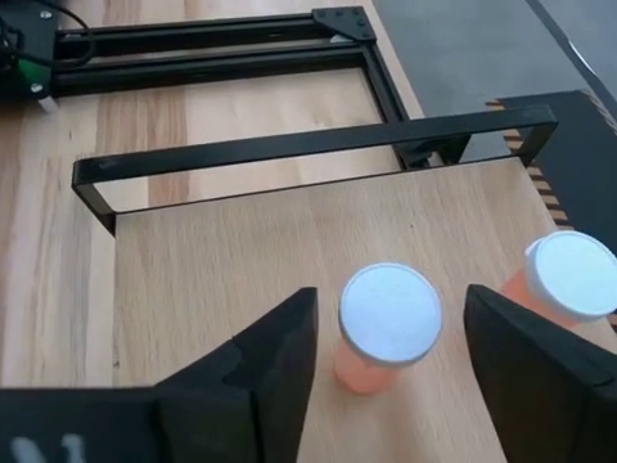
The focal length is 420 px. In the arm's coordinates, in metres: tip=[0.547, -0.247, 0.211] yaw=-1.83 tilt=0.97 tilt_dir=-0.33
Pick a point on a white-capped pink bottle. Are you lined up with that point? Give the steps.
White-capped pink bottle: pixel (387, 328)
Going straight down, the gripper lands at: (393, 303)
Gap right in the image ~ -0.003 m
Gap up in the image ~ -0.009 m
Image right, in the arm's axes = (cos(yaw), sin(yaw)) = (cos(-1.83), sin(-1.83)) = (-0.256, -0.967)
Image up, in the arm's axes = (-sin(yaw), cos(yaw)) = (0.967, -0.256)
Move = gap right * image right + gap up * image up = -0.003 * (-0.256, -0.967) + (-0.009) * (0.967, -0.256) = (-0.008, 0.005) m
Goal = tip + move = (0.547, -0.247) + (-0.008, 0.005) = (0.539, -0.242) m
Distance to move = sqrt((-0.008)**2 + 0.005**2) = 0.009 m
Lined up (within 0.02 m)? 0.009 < 0.02, so yes
